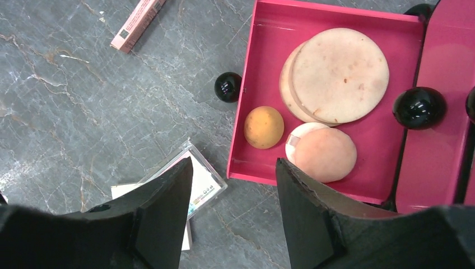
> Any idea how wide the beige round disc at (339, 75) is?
About 88 millimetres.
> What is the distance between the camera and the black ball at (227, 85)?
About 231 millimetres.
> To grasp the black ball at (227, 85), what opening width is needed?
About 25 millimetres.
